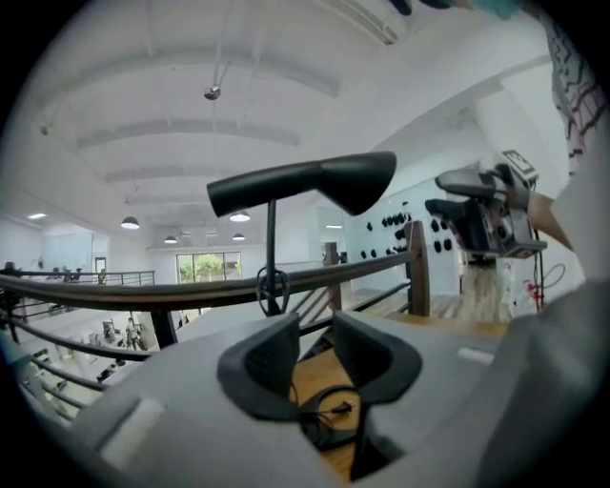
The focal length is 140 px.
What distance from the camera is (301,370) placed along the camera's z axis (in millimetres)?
388

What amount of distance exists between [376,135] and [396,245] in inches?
117.18

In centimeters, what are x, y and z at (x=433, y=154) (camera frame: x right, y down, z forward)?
(280.1, -199.9, 236.1)

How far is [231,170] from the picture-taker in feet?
12.299

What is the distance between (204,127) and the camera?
221.0 cm

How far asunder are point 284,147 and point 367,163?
4.016 metres

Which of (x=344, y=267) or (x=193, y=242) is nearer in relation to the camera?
(x=344, y=267)

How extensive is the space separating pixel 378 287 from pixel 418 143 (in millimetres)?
4185

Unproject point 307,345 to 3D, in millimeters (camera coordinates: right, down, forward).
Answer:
(-38, 1602, 1959)

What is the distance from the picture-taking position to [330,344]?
1918 mm

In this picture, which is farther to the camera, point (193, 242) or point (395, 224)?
point (193, 242)

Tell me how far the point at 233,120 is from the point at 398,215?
4559 millimetres

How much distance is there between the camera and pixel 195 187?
3.897 m

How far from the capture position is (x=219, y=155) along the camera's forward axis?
122.35 inches

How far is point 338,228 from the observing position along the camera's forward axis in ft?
16.591

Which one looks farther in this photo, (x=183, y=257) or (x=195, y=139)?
(x=183, y=257)

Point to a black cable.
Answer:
[329,410]

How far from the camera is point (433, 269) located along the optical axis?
275.9 centimetres
